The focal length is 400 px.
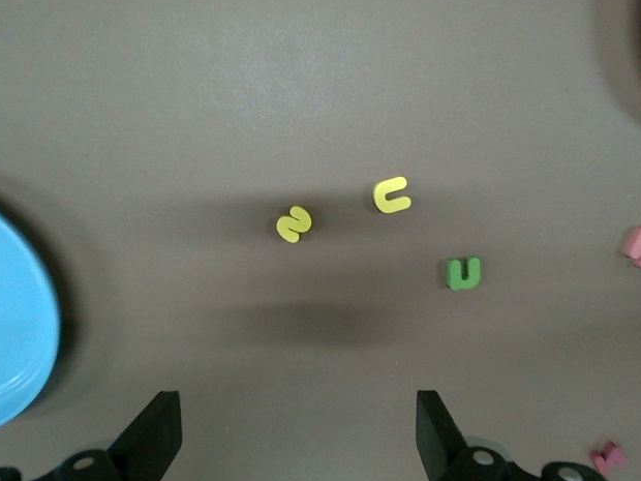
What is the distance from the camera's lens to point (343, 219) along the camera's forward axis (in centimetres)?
29.0

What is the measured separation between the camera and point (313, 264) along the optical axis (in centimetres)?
29.7

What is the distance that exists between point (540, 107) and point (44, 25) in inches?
12.89

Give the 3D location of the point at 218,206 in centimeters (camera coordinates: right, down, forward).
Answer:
(-7.1, -2.4, 28.3)

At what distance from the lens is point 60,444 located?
323 millimetres

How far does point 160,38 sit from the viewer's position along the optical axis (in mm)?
255

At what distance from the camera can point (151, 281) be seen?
293 mm

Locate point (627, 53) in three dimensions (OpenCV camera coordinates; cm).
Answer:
(21.0, -12.8, 27.3)

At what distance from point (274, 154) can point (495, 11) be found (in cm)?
17.3

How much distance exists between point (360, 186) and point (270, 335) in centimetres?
13.2

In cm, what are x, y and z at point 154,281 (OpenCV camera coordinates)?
(-12.2, 3.0, 29.3)

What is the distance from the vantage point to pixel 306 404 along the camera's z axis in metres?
0.326

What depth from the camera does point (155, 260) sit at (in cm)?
29.0

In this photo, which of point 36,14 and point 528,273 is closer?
point 36,14

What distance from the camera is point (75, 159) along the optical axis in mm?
270

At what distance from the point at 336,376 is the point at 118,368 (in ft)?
0.560

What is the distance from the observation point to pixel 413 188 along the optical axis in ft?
0.942

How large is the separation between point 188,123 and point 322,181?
0.097 m

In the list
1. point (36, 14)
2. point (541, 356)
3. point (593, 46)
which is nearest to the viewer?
point (36, 14)

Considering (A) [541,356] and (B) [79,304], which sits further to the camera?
(A) [541,356]

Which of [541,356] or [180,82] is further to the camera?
[541,356]

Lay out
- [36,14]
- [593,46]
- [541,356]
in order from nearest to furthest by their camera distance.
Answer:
[36,14], [593,46], [541,356]

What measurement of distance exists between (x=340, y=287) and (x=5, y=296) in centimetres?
23.7
